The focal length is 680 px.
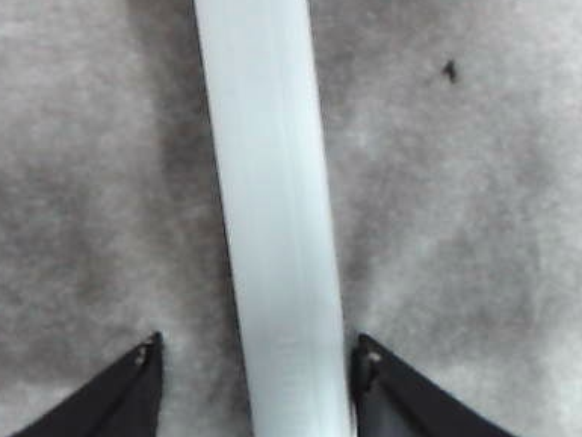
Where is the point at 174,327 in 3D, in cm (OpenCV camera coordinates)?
(-2.2, 2.1, 12.9)

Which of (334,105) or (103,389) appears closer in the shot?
(103,389)

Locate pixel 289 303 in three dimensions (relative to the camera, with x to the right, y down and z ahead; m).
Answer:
(0.000, 0.014, 0.113)

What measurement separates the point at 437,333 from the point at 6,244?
0.083 m

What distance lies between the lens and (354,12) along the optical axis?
0.424 feet

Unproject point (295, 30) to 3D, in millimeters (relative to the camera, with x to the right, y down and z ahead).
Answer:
(1, -29, 106)

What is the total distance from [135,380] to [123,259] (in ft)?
0.088

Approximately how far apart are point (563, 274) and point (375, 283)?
1.42 inches

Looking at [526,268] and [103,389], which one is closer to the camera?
[103,389]

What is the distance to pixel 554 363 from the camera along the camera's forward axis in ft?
0.444

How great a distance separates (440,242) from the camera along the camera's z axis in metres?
0.132

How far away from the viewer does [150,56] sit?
0.127 meters

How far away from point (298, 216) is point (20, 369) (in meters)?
0.062

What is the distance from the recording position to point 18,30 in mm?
124

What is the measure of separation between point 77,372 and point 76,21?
0.066 m

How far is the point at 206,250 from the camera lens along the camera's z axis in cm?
12.9

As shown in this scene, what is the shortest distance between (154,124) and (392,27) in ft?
0.157

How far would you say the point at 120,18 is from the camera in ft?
0.413

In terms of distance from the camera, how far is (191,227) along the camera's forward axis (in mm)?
129

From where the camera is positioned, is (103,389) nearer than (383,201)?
Yes

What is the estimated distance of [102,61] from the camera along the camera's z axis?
126 millimetres
